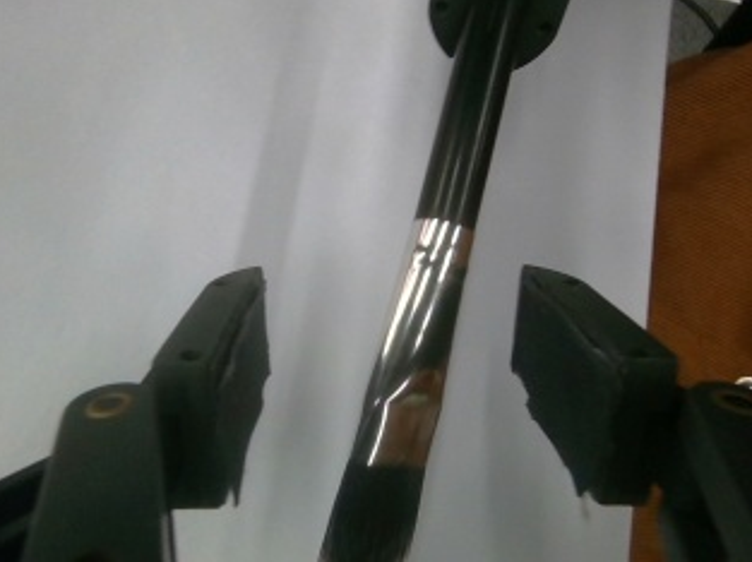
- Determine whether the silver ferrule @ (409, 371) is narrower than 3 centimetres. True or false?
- true
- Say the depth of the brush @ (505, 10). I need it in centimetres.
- 11.7 centimetres
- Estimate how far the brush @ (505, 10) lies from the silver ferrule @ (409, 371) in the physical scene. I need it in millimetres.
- 84 millimetres
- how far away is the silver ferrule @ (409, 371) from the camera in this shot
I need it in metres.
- 0.096 metres
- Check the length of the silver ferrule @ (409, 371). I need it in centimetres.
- 4.6 centimetres
